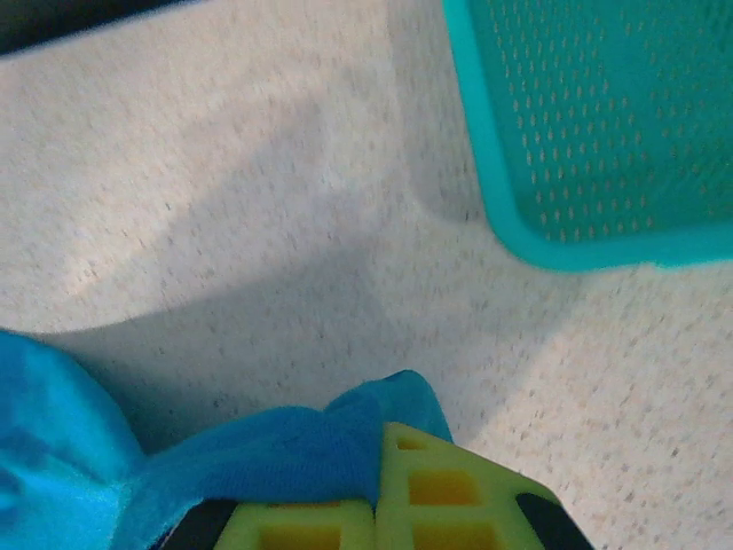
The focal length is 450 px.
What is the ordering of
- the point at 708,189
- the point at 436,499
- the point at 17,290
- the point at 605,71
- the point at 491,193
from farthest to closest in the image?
the point at 17,290, the point at 605,71, the point at 708,189, the point at 491,193, the point at 436,499

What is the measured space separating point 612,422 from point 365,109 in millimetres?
278

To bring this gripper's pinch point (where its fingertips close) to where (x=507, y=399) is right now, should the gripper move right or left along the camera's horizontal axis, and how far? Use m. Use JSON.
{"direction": "right", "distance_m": 0.084}

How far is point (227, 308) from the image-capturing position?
328 mm

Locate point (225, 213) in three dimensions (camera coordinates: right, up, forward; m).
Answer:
(-0.112, 0.052, 0.352)

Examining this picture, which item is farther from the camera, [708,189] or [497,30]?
[497,30]

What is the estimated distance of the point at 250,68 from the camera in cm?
39.1

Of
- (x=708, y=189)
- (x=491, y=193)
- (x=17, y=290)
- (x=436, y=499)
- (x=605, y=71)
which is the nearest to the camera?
(x=436, y=499)

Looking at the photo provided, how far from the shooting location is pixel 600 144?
0.308 meters

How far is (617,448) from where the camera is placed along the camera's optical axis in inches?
10.03

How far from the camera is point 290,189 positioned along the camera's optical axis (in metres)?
0.347

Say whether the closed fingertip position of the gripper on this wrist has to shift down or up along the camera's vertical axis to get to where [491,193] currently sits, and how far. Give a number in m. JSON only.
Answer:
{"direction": "up", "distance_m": 0.074}

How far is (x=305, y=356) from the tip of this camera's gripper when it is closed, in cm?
21.8

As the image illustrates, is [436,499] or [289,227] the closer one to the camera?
[436,499]

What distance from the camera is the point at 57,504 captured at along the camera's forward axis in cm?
28.8

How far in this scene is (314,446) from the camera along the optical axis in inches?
3.03

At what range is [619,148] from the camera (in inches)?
12.01

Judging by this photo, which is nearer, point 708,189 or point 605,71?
point 708,189

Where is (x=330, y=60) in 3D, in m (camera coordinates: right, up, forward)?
(-0.032, 0.185, 0.377)

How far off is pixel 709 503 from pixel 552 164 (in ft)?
0.722

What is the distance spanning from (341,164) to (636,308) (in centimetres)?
22.5

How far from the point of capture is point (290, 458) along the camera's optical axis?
7.4cm

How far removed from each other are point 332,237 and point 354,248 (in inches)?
0.74

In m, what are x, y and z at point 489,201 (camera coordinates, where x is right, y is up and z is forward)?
(0.055, 0.036, 0.203)

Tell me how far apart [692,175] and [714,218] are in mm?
32

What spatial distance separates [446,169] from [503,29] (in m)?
0.130

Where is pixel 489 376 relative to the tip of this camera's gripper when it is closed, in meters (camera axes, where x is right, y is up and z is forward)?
(0.074, -0.026, 0.187)
